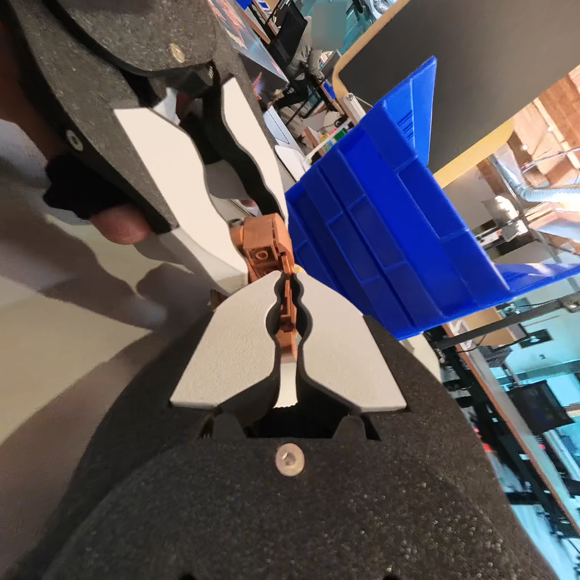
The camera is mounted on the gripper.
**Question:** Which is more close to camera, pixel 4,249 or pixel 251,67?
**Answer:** pixel 4,249

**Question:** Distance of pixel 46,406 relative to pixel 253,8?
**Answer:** 536.6 centimeters

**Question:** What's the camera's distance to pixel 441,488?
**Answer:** 4.6 centimeters

